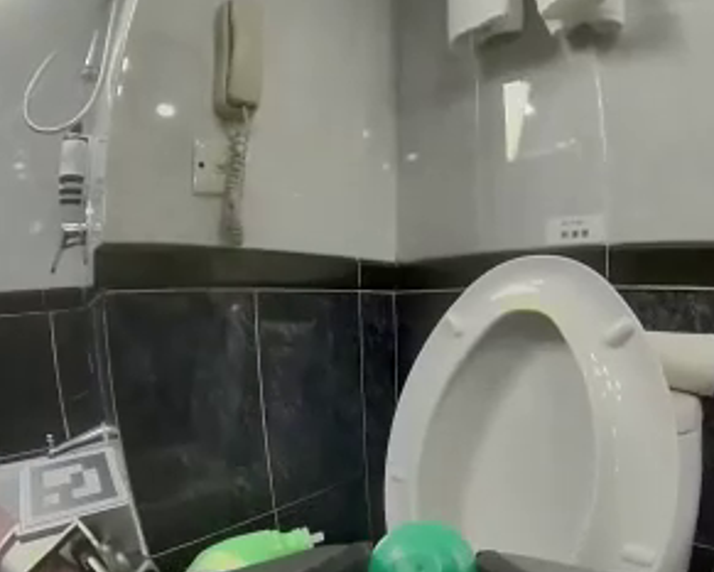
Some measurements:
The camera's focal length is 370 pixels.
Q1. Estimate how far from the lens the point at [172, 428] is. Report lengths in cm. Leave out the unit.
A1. 51.8

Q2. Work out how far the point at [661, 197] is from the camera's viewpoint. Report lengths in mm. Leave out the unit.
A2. 440

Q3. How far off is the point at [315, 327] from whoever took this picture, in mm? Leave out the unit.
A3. 703

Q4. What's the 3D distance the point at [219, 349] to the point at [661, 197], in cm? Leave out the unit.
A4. 71.6

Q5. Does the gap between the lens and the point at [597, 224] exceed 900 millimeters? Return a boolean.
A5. False

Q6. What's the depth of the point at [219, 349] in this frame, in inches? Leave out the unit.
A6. 22.9

